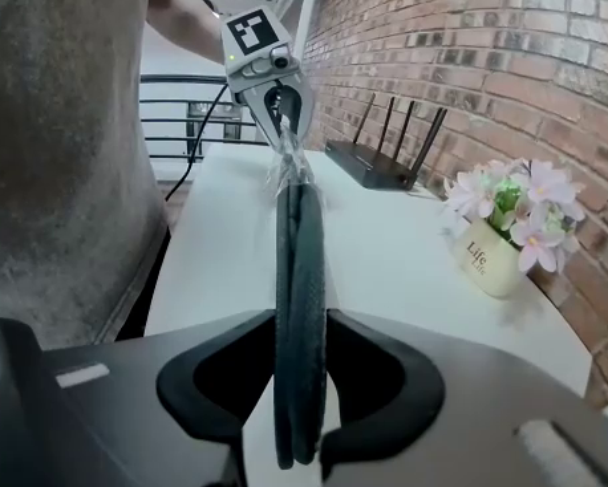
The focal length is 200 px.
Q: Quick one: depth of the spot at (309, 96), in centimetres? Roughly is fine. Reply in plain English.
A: About 23 cm from the camera.
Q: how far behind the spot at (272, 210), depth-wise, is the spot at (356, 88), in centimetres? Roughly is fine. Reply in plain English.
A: 48 cm, approximately.
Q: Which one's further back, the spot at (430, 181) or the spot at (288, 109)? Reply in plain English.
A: Looks like the spot at (430, 181).
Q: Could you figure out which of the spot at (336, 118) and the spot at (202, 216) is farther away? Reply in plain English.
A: The spot at (336, 118), by depth.
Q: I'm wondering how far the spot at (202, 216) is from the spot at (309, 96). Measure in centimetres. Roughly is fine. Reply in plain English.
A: Straight line: 23 cm.
